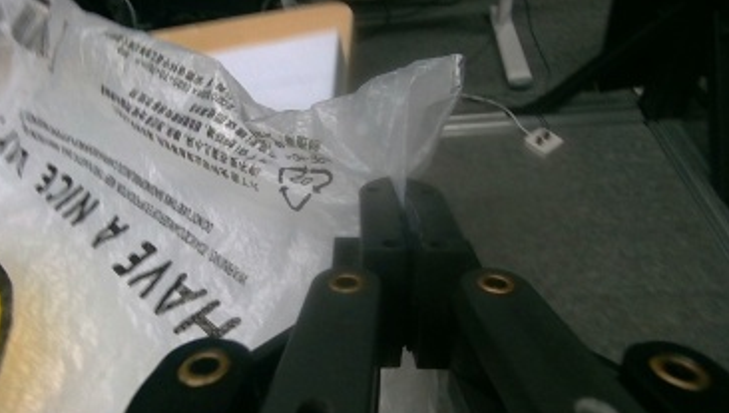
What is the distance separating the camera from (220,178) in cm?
18.3

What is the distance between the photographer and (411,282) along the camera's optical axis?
8.5cm

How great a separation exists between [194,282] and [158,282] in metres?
0.018

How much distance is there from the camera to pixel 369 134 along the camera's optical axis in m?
0.155

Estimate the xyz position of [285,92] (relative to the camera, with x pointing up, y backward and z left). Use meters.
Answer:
(0.066, -0.250, 0.046)

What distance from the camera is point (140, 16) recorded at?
1.720m

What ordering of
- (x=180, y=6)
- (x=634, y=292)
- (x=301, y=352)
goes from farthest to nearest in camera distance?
(x=180, y=6) → (x=634, y=292) → (x=301, y=352)

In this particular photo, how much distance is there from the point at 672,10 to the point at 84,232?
120.3 centimetres

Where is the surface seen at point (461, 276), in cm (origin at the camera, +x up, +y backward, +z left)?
(-1.3, -8.2, -1.8)

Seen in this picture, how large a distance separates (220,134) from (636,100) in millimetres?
1303

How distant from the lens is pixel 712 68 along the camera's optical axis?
0.943 m

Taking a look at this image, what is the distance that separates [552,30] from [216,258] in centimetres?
157.8

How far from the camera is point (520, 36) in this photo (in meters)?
1.455

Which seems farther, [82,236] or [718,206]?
[718,206]

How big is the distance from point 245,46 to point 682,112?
1240mm

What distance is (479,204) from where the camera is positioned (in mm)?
1038

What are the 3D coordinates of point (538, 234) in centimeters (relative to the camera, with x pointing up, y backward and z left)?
(-6.2, -96.2, -38.6)

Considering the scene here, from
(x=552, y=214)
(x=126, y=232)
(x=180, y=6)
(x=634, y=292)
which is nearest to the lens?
(x=126, y=232)

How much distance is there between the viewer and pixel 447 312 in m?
0.081

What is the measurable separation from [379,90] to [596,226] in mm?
946

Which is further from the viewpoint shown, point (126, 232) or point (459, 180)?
point (459, 180)

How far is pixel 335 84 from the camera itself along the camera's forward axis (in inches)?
9.81

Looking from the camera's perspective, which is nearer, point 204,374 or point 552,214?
point 204,374
